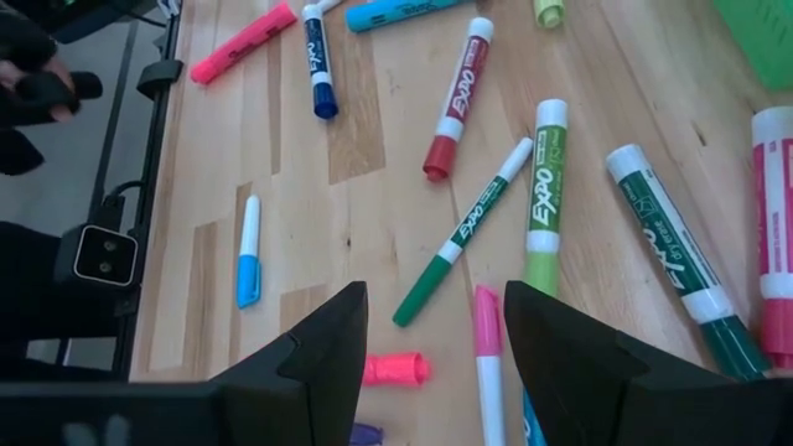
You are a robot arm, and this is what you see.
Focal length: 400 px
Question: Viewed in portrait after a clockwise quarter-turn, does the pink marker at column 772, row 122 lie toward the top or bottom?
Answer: bottom

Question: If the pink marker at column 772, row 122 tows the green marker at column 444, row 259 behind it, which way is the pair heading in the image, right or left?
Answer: right

